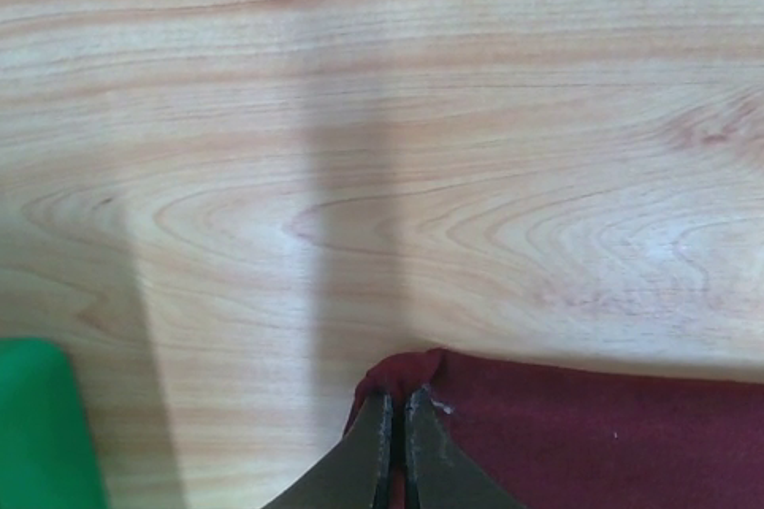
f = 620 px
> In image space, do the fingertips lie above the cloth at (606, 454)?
Yes.
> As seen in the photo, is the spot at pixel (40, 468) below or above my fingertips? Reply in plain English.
In the photo, the spot at pixel (40, 468) is below the fingertips.
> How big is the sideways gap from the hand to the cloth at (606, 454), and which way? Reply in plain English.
For the fingers to line up with the cloth at (606, 454), the hand should shift 52 mm right.
